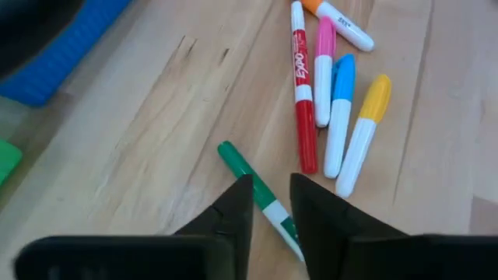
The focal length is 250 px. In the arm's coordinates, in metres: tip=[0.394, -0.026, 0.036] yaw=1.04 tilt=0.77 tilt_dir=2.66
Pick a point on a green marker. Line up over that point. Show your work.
Green marker: at (272, 208)
Going straight down, the gripper lands at: (272, 201)
Gap right in the image ≈ 0.000 m
Gap up in the image ≈ -0.004 m
Image right, in the arm's axes = (cos(yaw), sin(yaw)) = (cos(1.04), sin(1.04)) = (0.506, 0.862)
Image up, in the arm's axes = (-sin(yaw), cos(yaw)) = (-0.862, 0.506)
Move = gap right × image right + gap up × image up = 0.000 × (0.506, 0.862) + (-0.004) × (-0.862, 0.506) = (0.003, -0.002) m
Target = tip + move = (0.394, -0.026) + (0.003, -0.002) = (0.397, -0.028) m
Length of the move = √(0.003² + (-0.002)²) = 0.004 m
Already lined up (within 0.02 m)? 0.004 < 0.02, so yes
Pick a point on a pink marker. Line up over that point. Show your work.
Pink marker: at (325, 38)
Going straight down, the gripper lands at: (272, 201)
Gap right in the image ≈ 0.042 m
Gap up in the image ≈ 0.113 m
Image right, in the arm's axes = (cos(yaw), sin(yaw)) = (cos(1.04), sin(1.04)) = (0.506, 0.862)
Image up, in the arm's axes = (-sin(yaw), cos(yaw)) = (-0.862, 0.506)
Move = gap right × image right + gap up × image up = 0.042 × (0.506, 0.862) + 0.113 × (-0.862, 0.506) = (-0.076, 0.093) m
Target = tip + move = (0.394, -0.026) + (-0.076, 0.093) = (0.318, 0.067) m
Length of the move = √((-0.076)² + 0.093²) = 0.120 m
Already lined up (within 0.02 m)? 0.120 ≥ 0.02, so no
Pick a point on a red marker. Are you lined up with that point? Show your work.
Red marker: at (305, 112)
Going straight down, the gripper lands at: (272, 201)
Gap right in the image ≈ 0.023 m
Gap up in the image ≈ 0.055 m
Image right, in the arm's axes = (cos(yaw), sin(yaw)) = (cos(1.04), sin(1.04)) = (0.506, 0.862)
Image up, in the arm's axes = (-sin(yaw), cos(yaw)) = (-0.862, 0.506)
Move = gap right × image right + gap up × image up = 0.023 × (0.506, 0.862) + 0.055 × (-0.862, 0.506) = (-0.036, 0.048) m
Target = tip + move = (0.394, -0.026) + (-0.036, 0.048) = (0.358, 0.022) m
Length of the move = √((-0.036)² + 0.048²) = 0.060 m
Lined up (within 0.02 m)? 0.060 ≥ 0.02, so no
